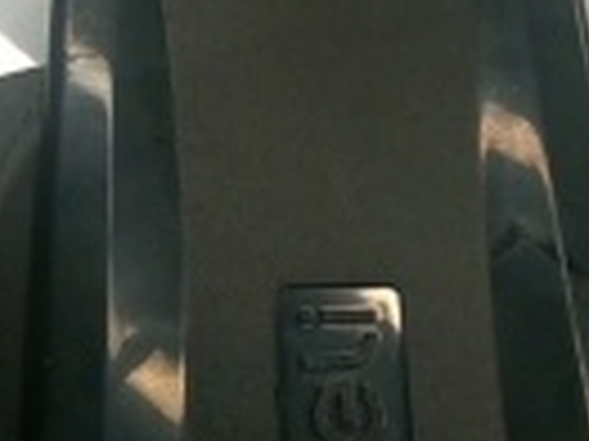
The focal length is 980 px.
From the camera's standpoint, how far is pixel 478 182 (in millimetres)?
80

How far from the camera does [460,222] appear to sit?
7.9 cm

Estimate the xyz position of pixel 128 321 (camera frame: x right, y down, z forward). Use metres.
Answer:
(-0.013, 0.008, 0.076)

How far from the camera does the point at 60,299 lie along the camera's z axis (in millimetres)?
78

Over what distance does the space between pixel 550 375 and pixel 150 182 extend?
35 mm

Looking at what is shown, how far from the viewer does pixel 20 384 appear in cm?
7.8

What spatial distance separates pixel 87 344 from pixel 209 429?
12 millimetres

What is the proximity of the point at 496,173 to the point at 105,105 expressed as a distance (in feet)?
0.110

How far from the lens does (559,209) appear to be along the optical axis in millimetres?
81

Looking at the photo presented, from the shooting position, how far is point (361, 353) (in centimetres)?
7.5

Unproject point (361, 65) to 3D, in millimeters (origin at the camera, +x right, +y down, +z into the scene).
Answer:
(6, -13, 84)

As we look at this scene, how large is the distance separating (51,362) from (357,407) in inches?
0.94

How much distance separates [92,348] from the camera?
0.250 ft

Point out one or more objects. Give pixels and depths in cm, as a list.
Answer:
- black eraser (312, 222): 7.8 cm

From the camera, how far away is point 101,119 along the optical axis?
0.083 m
